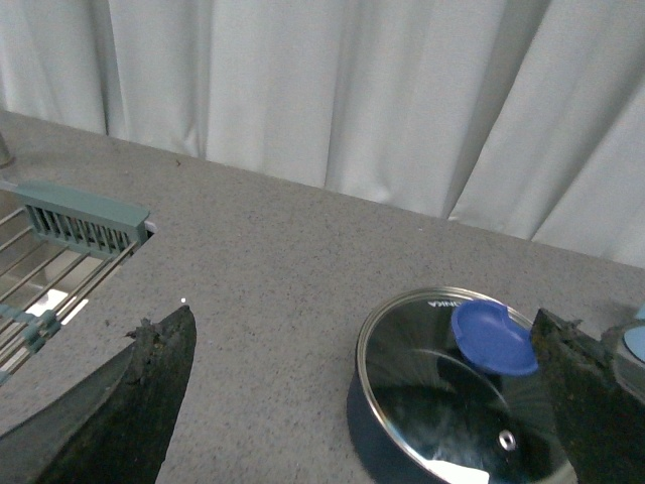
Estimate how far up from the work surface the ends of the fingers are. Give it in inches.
10
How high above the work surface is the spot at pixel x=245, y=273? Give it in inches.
0
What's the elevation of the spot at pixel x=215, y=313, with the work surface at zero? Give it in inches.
0
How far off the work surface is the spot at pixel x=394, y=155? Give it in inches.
3
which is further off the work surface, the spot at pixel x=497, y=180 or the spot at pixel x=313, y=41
spot at pixel x=313, y=41
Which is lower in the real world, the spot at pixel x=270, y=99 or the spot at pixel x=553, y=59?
spot at pixel x=270, y=99
